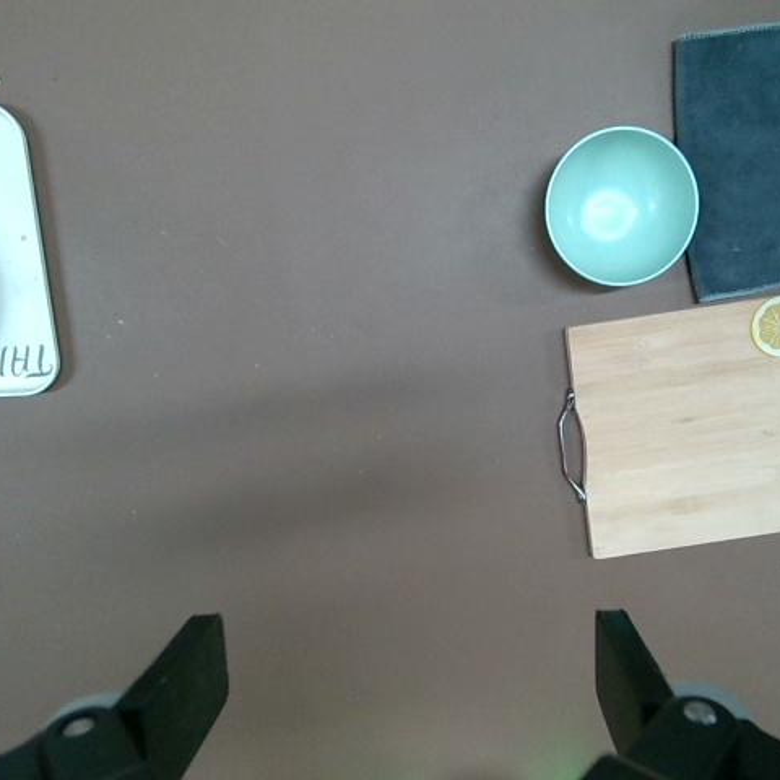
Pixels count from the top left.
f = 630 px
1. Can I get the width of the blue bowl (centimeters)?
approximately 13.3 centimetres
